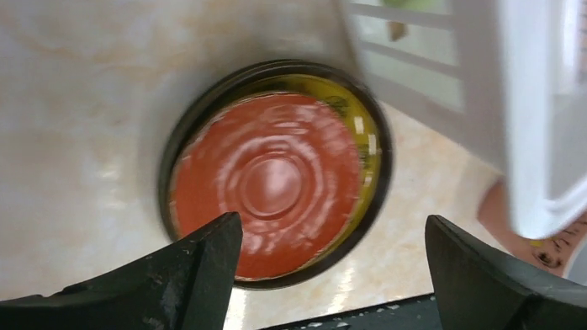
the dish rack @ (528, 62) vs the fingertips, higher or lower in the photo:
higher
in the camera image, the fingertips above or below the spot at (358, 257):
above
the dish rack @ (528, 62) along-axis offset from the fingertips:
6 mm
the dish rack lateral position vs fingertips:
54 mm right
